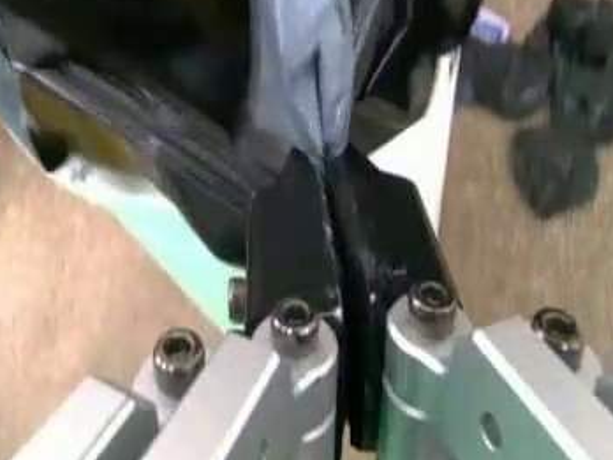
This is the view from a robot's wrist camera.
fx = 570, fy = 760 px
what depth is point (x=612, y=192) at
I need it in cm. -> 45.4 centimeters
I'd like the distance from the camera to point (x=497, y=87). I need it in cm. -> 50.2 centimeters
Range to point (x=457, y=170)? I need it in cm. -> 48.5 centimeters
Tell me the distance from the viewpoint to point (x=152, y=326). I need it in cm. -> 49.5 centimeters
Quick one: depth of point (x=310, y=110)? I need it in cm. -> 12.2 centimeters
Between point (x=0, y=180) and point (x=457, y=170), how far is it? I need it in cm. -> 46.1 centimeters
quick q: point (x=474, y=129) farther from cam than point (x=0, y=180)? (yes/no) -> No
